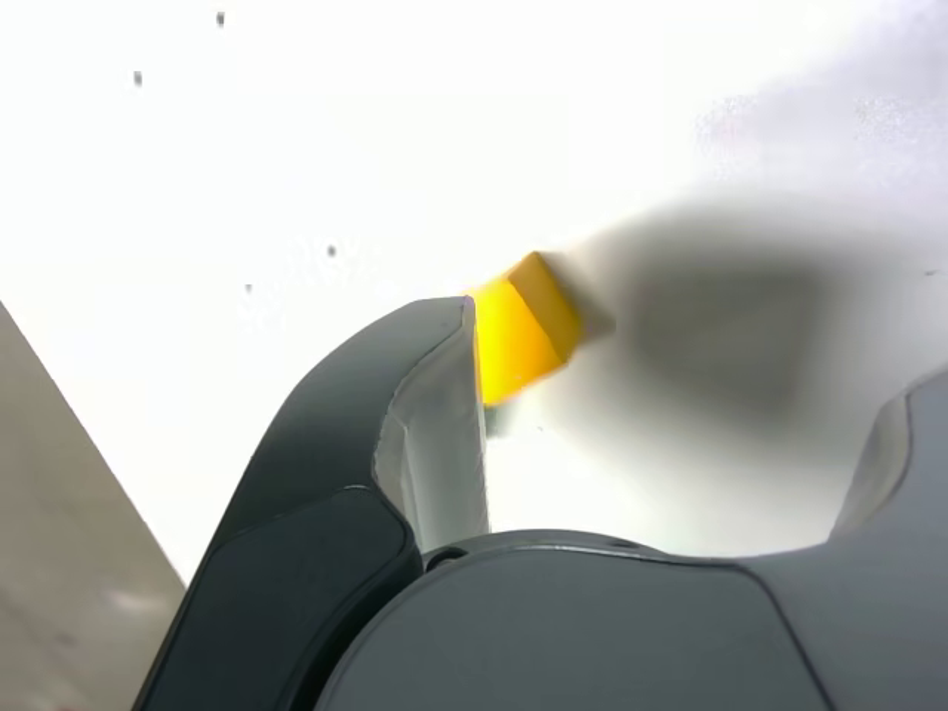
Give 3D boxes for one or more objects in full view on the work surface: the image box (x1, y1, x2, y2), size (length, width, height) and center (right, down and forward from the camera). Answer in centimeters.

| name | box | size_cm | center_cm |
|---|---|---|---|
| yellow cube | [470, 252, 581, 406] | [4.0, 4.0, 4.1] | [1.7, -1.4, 23.6] |

